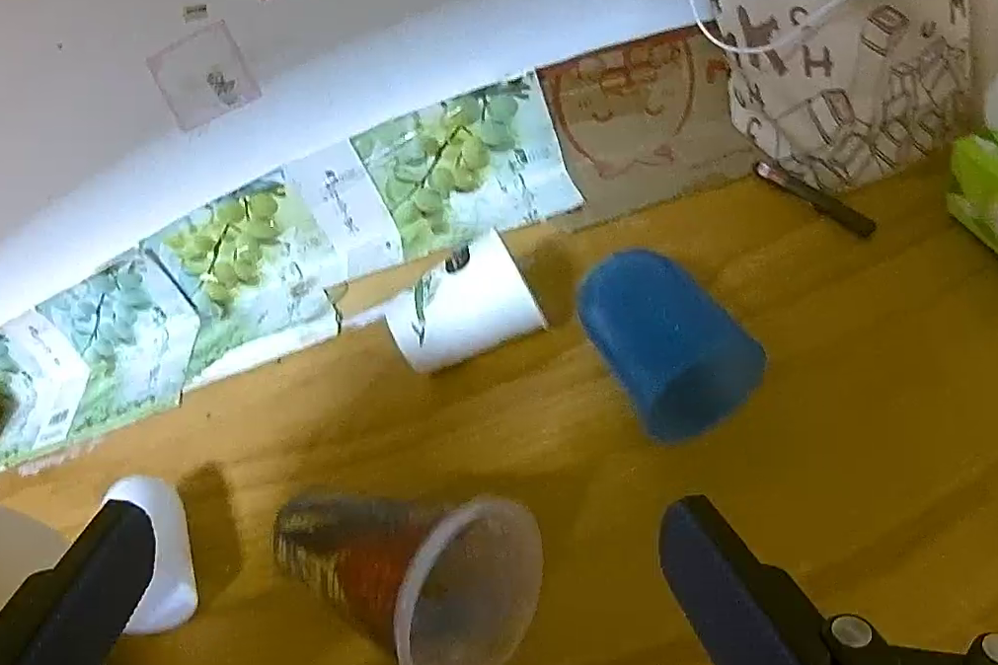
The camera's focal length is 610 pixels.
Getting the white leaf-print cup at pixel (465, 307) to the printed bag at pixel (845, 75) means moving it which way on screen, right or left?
right

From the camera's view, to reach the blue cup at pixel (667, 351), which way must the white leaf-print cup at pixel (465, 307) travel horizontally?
right

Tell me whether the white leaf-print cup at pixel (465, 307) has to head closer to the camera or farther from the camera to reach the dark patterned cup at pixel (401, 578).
closer

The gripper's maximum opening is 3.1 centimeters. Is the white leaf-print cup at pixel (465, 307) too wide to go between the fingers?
yes

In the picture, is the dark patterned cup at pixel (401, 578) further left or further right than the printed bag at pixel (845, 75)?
left

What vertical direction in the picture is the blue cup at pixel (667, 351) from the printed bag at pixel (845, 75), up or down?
down

